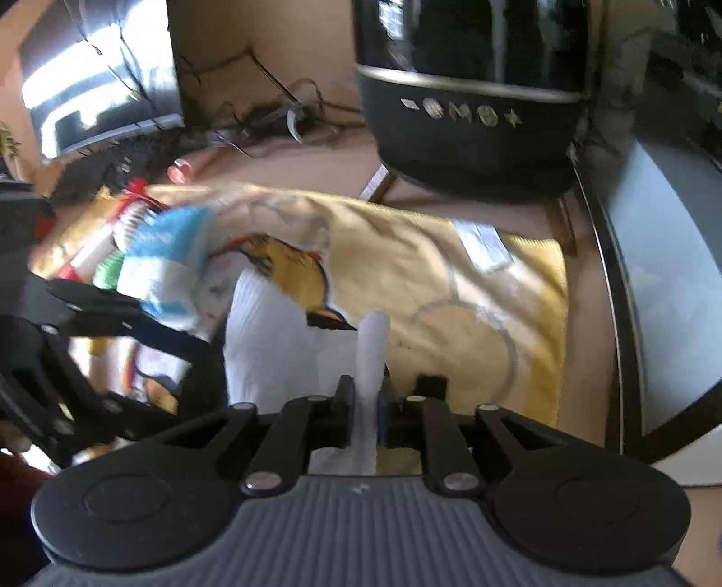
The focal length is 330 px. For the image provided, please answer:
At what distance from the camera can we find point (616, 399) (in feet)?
0.556

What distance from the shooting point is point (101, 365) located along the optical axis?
231 mm

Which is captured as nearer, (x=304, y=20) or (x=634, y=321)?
(x=634, y=321)

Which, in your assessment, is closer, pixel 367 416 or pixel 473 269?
pixel 367 416

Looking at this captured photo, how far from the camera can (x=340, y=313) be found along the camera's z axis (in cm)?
24.5

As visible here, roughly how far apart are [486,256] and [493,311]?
0.055m

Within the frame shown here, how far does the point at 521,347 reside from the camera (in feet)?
0.690

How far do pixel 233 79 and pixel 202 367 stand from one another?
502 millimetres

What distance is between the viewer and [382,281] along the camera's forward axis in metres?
0.260

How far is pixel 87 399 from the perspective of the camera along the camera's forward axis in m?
0.098

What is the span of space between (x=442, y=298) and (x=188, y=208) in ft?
0.722

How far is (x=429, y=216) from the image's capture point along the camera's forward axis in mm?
306

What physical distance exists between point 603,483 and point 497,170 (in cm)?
22.3

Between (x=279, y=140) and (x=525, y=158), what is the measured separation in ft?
1.236

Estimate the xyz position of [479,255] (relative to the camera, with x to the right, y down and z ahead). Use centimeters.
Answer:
(9.9, -4.0, 26.4)

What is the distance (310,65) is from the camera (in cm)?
40.7

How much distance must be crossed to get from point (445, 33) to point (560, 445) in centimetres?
23.1

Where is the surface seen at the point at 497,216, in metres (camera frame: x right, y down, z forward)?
(0.131, -0.083, 0.296)

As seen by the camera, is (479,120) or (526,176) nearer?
(479,120)

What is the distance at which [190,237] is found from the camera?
24.4cm

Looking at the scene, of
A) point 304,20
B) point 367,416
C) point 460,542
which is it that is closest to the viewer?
point 460,542

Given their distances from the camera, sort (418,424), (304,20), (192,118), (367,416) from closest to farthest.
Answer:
(418,424), (367,416), (304,20), (192,118)

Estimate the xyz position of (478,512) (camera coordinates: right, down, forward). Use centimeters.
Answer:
(1.9, 3.4, 4.5)
